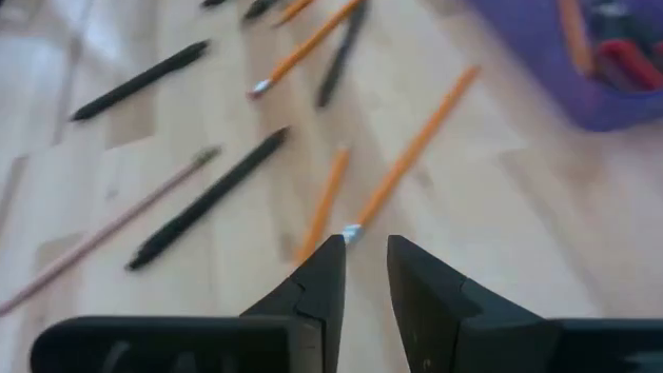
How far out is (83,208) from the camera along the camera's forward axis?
0.857 ft

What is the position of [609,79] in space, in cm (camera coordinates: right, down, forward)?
(18.7, -7.2, 22.9)

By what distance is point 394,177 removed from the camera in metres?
0.227

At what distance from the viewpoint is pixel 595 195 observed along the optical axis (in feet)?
0.654

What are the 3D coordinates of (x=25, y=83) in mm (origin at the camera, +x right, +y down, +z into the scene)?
(-323, -109, 363)

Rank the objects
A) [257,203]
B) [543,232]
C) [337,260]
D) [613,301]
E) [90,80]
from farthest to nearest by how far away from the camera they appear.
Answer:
[90,80], [257,203], [543,232], [613,301], [337,260]

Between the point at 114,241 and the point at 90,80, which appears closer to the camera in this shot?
the point at 114,241

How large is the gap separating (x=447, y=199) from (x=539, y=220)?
0.052m

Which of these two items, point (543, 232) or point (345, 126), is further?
point (345, 126)

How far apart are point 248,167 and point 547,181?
197 millimetres

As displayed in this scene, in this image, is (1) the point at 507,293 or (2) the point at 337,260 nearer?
(2) the point at 337,260

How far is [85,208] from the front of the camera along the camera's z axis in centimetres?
26.1

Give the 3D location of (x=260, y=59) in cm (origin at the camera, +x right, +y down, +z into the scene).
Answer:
(-6.5, -11.7, 31.6)

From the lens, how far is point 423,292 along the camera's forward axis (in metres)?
0.073

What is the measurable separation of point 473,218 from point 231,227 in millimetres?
155

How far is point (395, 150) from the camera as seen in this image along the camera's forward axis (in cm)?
24.0

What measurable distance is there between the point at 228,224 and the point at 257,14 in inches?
9.33

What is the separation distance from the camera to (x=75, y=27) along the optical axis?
40.6 centimetres

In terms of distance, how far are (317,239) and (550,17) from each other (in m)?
0.262

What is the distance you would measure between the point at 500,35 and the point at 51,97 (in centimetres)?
42.1

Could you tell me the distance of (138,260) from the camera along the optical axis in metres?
0.222

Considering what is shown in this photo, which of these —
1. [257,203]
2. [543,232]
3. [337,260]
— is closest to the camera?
[337,260]

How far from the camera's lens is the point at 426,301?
0.073m
